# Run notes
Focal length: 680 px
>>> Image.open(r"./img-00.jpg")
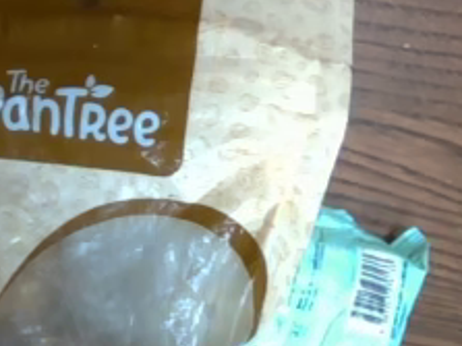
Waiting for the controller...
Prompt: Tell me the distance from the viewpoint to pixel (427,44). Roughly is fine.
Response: 27 cm.

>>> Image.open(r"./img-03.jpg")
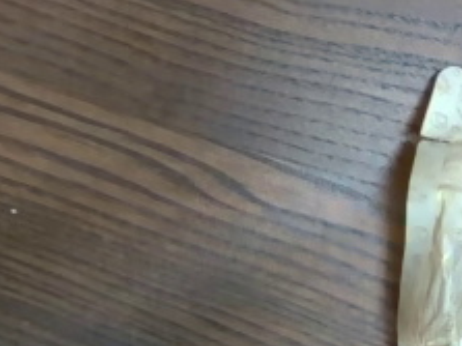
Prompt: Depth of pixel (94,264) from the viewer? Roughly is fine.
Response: The depth is 22 cm.

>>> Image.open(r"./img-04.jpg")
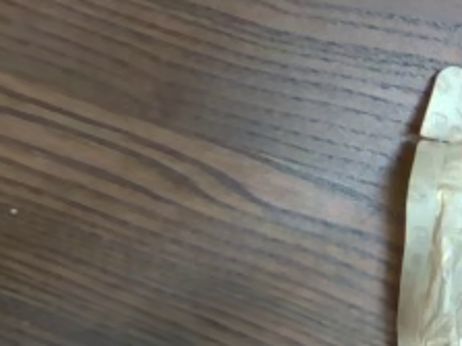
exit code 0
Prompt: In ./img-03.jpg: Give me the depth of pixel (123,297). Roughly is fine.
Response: 23 cm or so.

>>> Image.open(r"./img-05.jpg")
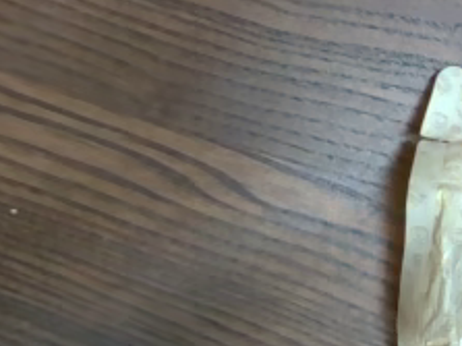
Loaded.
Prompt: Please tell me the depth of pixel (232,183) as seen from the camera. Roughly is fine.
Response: About 22 cm from the camera.

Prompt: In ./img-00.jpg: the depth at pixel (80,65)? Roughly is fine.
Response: I'd say 20 cm.

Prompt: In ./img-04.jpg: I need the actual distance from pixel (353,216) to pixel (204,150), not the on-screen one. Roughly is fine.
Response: My estimate is 5 cm.

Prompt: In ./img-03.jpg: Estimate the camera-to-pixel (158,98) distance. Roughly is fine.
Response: The depth is 22 cm.

